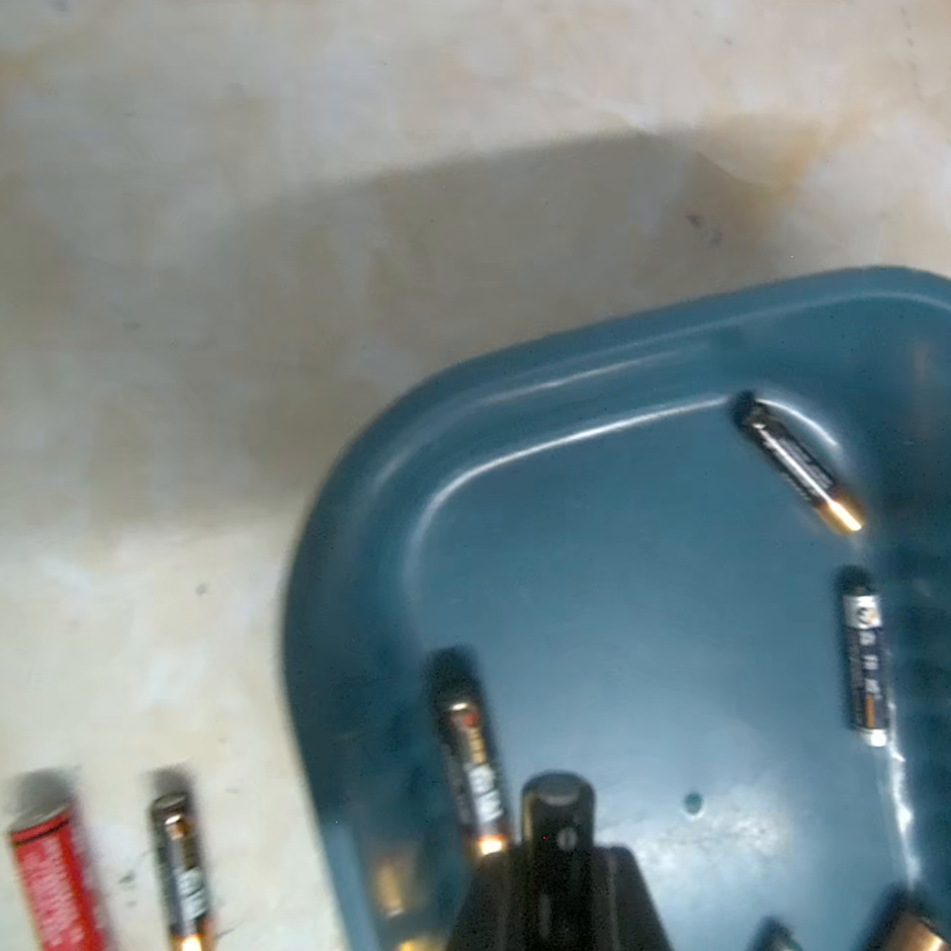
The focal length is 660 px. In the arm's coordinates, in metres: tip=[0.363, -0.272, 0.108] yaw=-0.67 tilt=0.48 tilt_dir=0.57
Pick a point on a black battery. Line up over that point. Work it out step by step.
Black battery: at (556, 816)
Spot straight below the gripper: (574, 878)
Error right in the image ≈ -0.005 m
Error up in the image ≈ 0.014 m
Image right, in the arm's axes = (cos(yaw), sin(yaw)) = (cos(-0.67), sin(-0.67)) = (0.784, -0.621)
Image up, in the arm's axes = (-sin(yaw), cos(yaw)) = (0.621, 0.784)
Move = error right × image right + error up × image up = -0.005 × (0.784, -0.621) + 0.014 × (0.621, 0.784) = (0.005, 0.014) m
New position = tip + move = (0.363, -0.272) + (0.005, 0.014) = (0.368, -0.258) m
Distance to move = √(0.005² + 0.014²) = 0.015 m
Lined up to begin with (within 0.02 m)? 0.015 < 0.02, so yes
